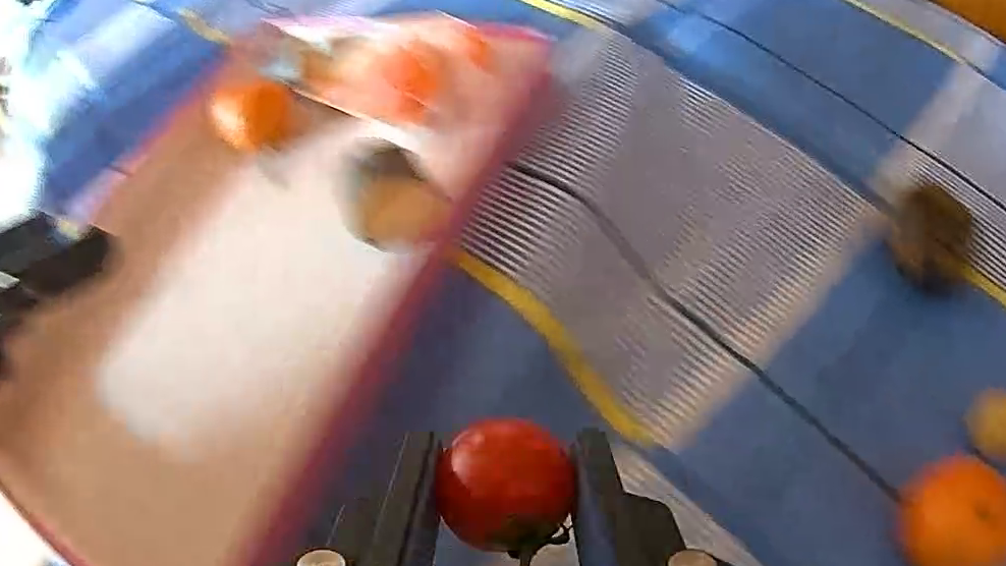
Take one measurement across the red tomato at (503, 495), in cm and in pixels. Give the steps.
Actual size ~ 2.5 cm
Edge pixels: (459, 540), (558, 441)
Size in the image = sqrt((558 - 459)**2 + (540 - 441)**2) = 140 px
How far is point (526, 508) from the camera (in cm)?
10.0
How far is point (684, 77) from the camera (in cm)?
29.8
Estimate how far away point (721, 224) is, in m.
0.248
